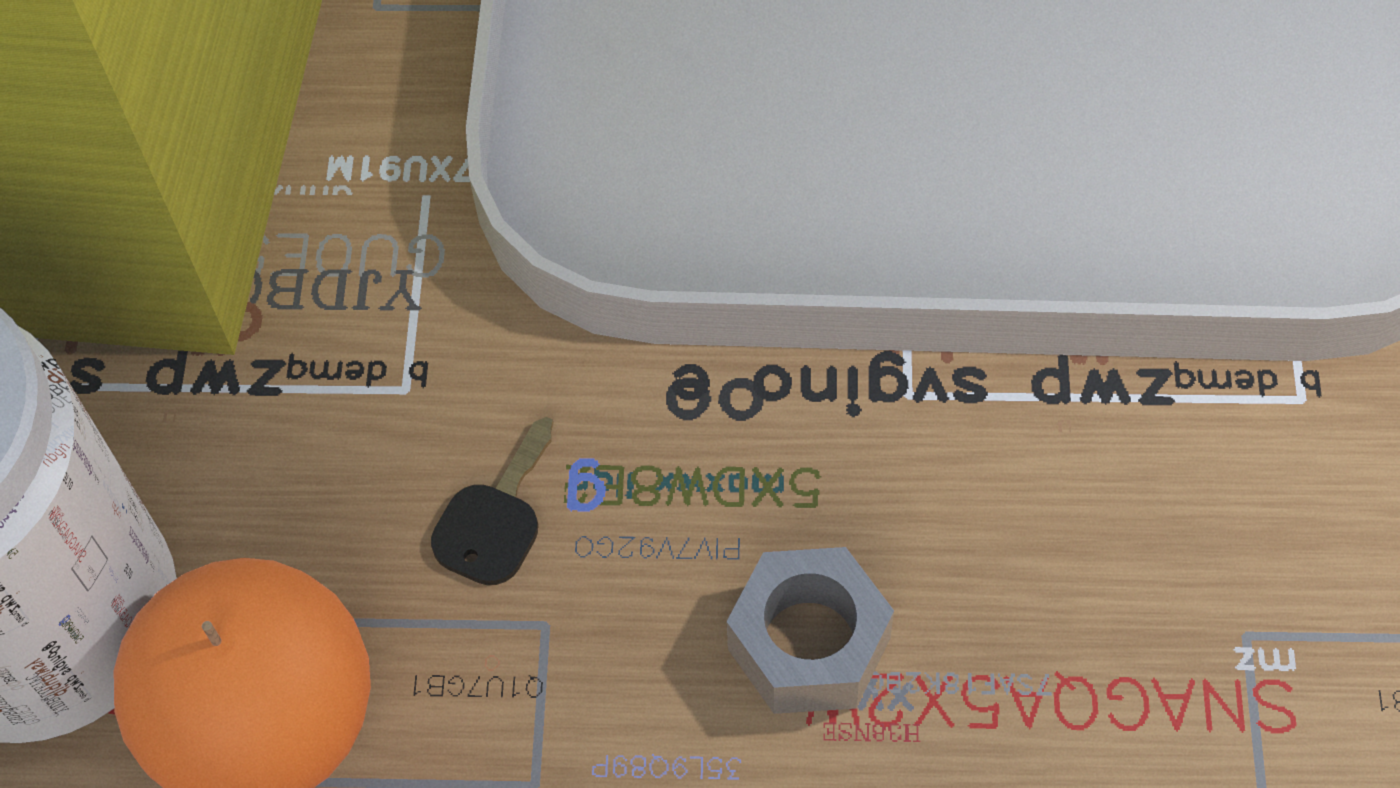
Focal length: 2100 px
Say whether the nut at (824, 587) is located less than 20 cm from the camera that shot this. (Y/N)
N
Tell me the distance from the viewpoint to the key at (492, 519). (in centimeters) Tell me briefly.
Its depth is about 59.1 cm.
Let me know the depth of the point at (1269, 343). (in centimeters) Tell me briefly.
Around 60.3 cm.
From the camera's point of view, is the point at (1130, 91) or the point at (56, 550) farther away? Tell me briefly.
The more distant is the point at (1130, 91).
Tell me how much more distant the point at (913, 139) is than the point at (1365, 731). (in centimeters) Tell me briefly.
Just about 9.0 cm.
Checking: how far is the point at (1077, 324) from my camera right now, in centimeters? Tell me briefly.
I'd estimate 59.9 cm.
Calculate the distance from the nut at (824, 587) to the point at (1077, 324). (in centimeters) Tell me briefly.
Roughly 10.8 cm in a straight line.
